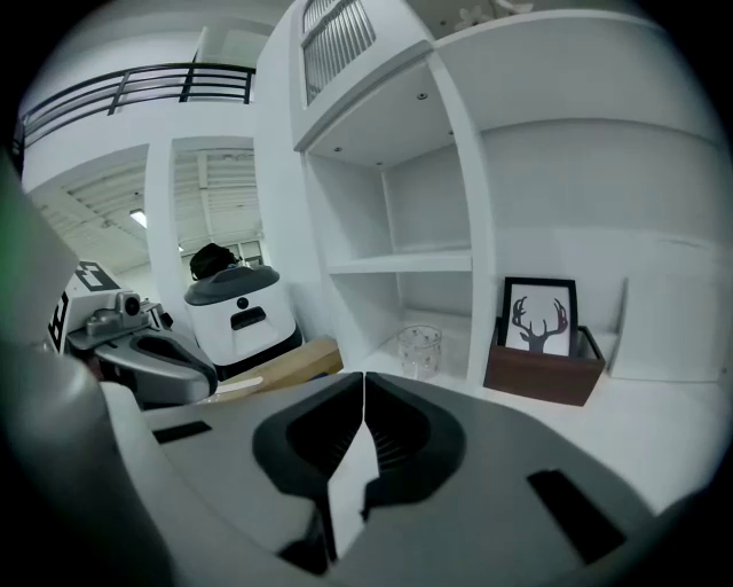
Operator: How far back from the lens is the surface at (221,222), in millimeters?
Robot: 3253mm.
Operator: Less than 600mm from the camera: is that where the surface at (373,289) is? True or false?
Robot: True
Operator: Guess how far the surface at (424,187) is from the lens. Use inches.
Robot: It's about 14.8in away.
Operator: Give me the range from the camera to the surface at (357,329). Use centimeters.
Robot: Maybe 40.2cm.
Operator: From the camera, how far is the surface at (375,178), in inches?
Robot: I'd say 16.1in.
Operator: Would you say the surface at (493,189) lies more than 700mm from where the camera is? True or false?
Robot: False
